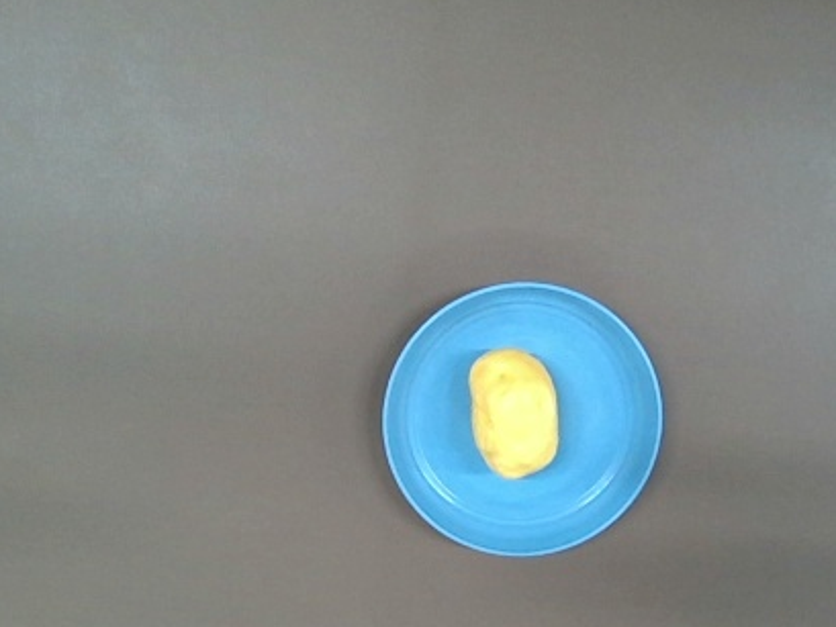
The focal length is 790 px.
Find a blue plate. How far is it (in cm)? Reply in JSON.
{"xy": [548, 511], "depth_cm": 58.8}
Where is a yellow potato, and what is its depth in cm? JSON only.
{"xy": [514, 395], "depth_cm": 53.2}
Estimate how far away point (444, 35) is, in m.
0.529
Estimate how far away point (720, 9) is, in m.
0.531
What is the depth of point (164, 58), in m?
0.526
